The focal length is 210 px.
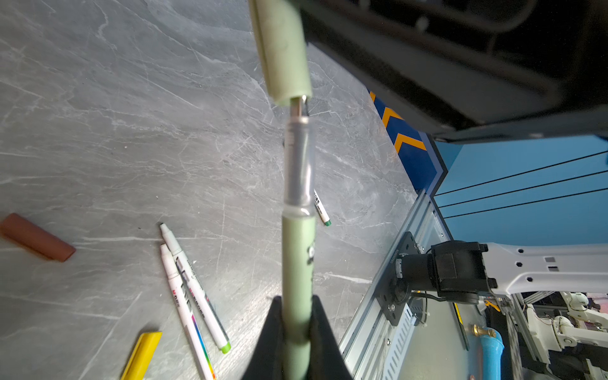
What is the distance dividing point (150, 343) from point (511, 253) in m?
0.443

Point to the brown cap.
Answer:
[35,237]

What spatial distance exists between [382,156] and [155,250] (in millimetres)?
498

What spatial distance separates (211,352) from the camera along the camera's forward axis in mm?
203

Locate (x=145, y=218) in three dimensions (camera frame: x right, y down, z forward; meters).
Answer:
(-0.140, 0.028, 0.198)

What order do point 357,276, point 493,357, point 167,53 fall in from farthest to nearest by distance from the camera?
point 493,357, point 357,276, point 167,53

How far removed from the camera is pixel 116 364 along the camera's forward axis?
0.533 ft

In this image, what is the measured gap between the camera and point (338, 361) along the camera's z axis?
0.060 meters

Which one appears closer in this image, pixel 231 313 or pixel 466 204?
pixel 231 313

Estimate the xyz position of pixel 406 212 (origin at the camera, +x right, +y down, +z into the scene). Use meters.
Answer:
(0.278, 0.061, 0.537)

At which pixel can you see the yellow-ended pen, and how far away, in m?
[186,313], 0.191 m

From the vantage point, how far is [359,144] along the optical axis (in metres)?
0.480

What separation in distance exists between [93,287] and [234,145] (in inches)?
7.21

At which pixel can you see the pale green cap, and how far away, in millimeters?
(282, 49), 64 millimeters

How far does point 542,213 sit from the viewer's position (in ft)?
1.662

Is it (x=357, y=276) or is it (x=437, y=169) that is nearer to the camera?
(x=357, y=276)

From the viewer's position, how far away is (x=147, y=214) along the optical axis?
0.200m

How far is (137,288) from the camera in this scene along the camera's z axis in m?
0.182

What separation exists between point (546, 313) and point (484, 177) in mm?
904

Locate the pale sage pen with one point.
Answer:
(298, 256)

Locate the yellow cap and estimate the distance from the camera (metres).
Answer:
(141, 355), 0.165 metres

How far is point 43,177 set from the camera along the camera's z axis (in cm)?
16.4
